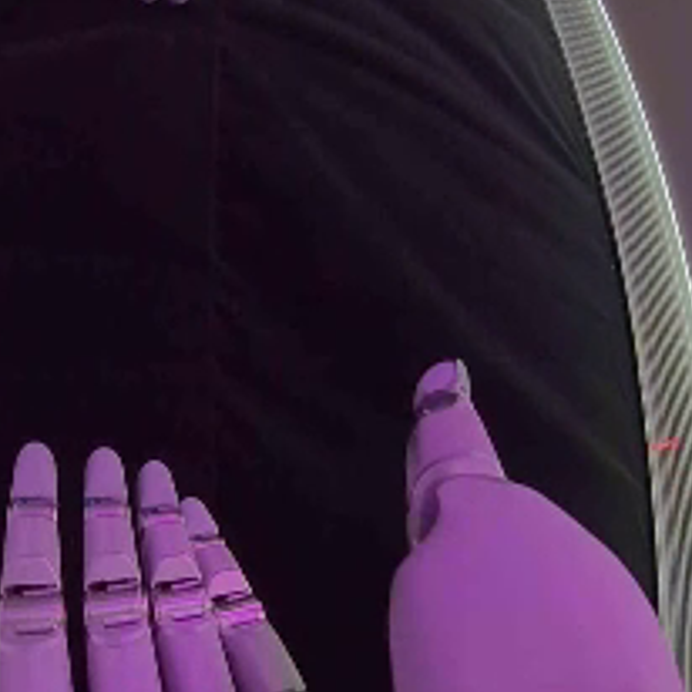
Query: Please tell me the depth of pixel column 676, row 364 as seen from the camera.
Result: Pixel column 676, row 364 is at a depth of 1309 mm.
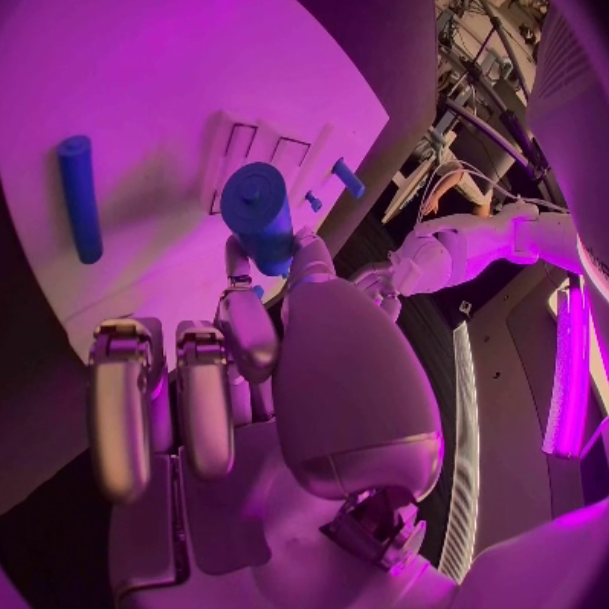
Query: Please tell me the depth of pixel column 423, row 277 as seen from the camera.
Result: Pixel column 423, row 277 is at a depth of 358 mm.
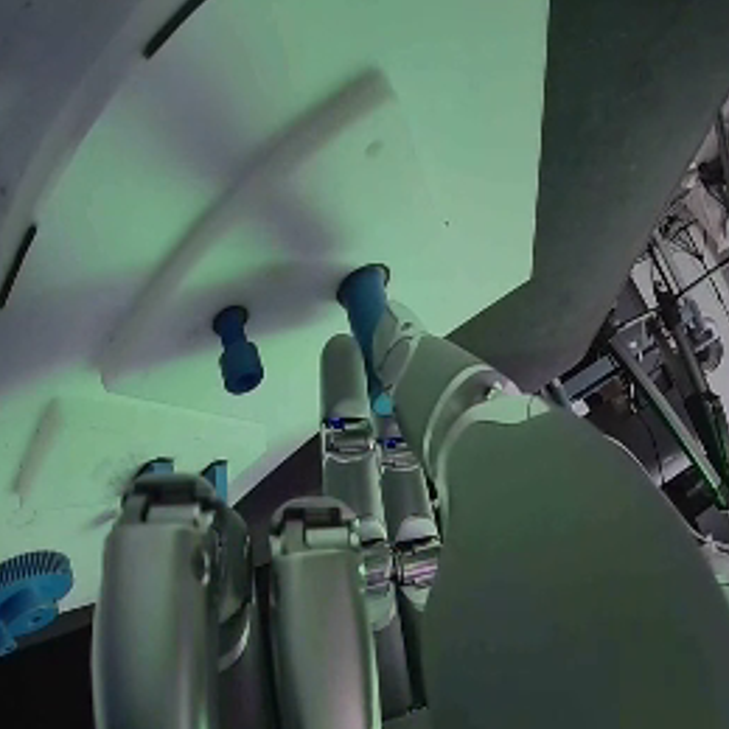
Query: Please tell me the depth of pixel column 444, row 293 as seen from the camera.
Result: Pixel column 444, row 293 is at a depth of 200 mm.
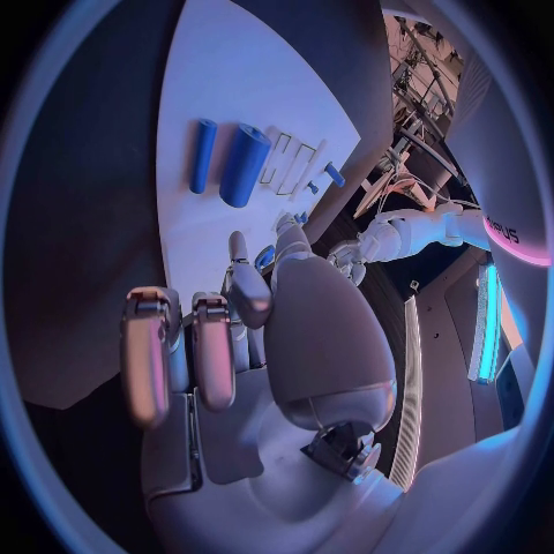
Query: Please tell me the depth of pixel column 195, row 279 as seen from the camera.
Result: Pixel column 195, row 279 is at a depth of 253 mm.
